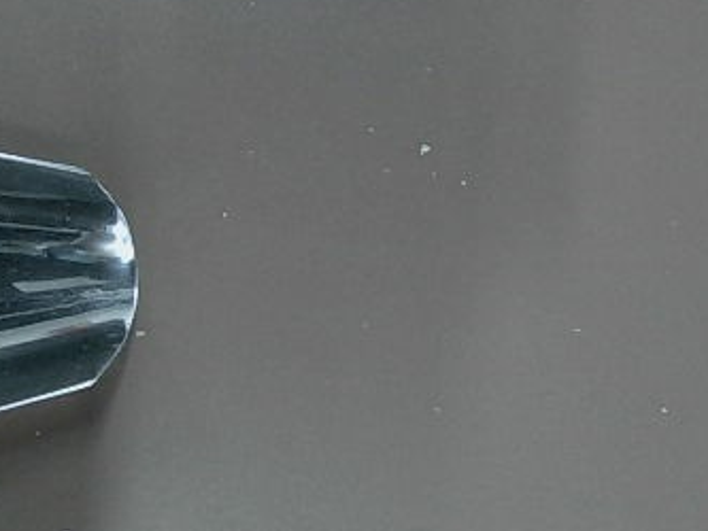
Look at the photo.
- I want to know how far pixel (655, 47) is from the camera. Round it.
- 0.35 m
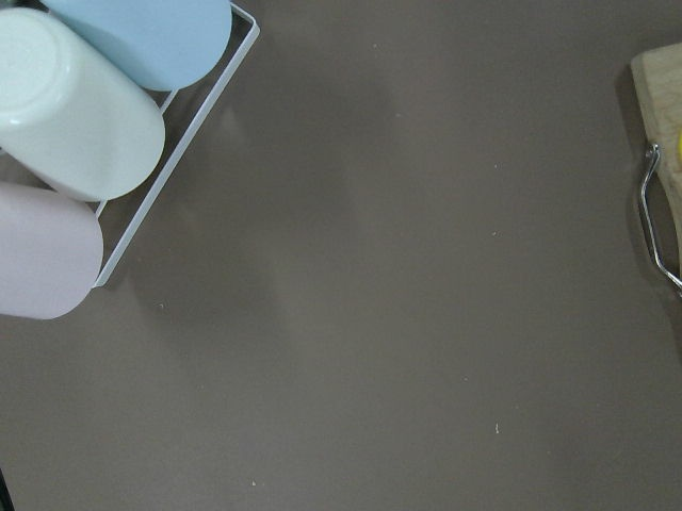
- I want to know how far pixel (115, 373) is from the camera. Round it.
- 0.38 m
